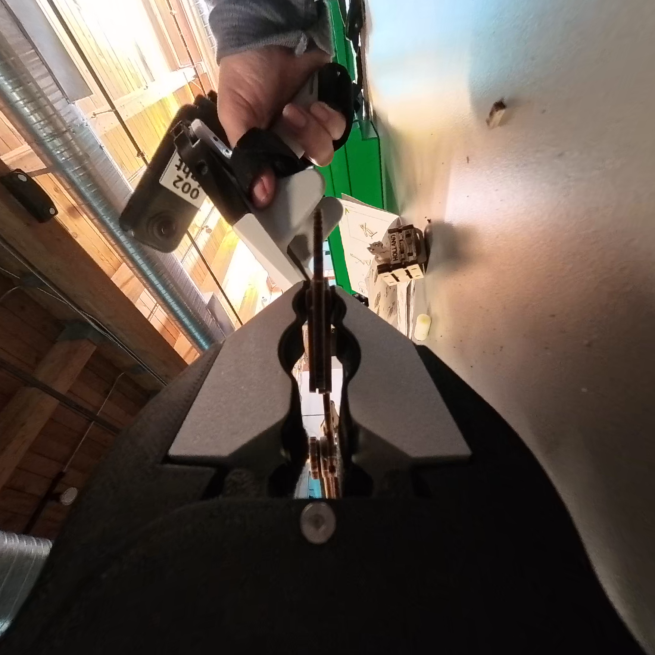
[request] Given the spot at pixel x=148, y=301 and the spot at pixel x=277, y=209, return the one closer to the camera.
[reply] The spot at pixel x=277, y=209.
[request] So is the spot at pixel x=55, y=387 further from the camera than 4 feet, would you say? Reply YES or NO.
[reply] YES.
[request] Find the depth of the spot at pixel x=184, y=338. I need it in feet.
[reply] About 14 feet.
